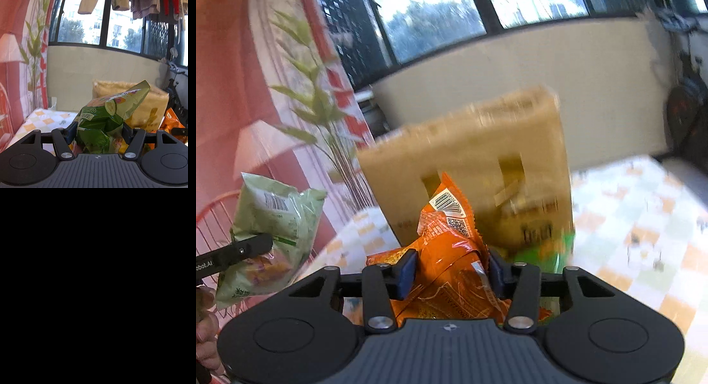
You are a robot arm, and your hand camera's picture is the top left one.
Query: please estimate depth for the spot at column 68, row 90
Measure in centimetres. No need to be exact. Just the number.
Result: 158
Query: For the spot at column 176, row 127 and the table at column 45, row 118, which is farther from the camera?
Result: table at column 45, row 118
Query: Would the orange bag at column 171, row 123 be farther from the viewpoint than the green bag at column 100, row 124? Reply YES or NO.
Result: YES
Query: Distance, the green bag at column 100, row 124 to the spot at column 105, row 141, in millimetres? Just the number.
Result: 19
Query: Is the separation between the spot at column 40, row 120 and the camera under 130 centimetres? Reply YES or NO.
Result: YES
